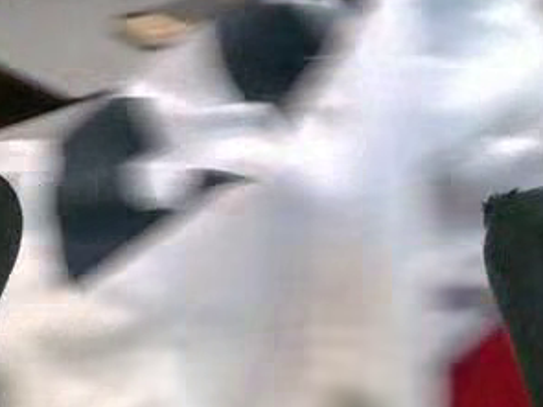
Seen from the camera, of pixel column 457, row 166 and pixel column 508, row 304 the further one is pixel column 457, row 166.
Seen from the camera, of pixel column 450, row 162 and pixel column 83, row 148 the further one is pixel column 83, row 148.
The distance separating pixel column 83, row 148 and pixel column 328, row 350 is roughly 3.8 inches.
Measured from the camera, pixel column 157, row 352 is 6.6 inches away.
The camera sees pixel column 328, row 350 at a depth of 6.5 inches.
